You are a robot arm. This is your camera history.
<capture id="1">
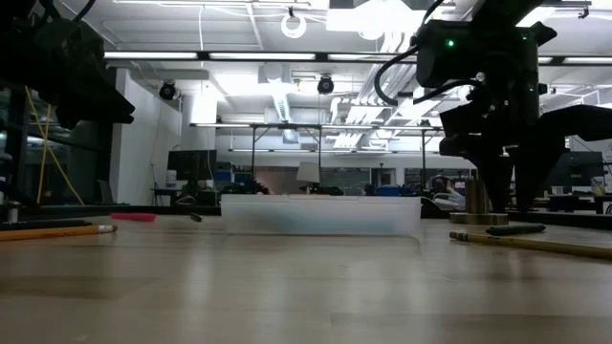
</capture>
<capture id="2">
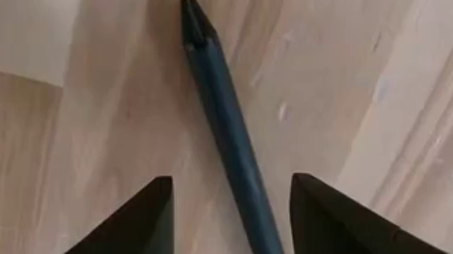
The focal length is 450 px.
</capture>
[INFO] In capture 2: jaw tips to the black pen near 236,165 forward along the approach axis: 0.9 inches
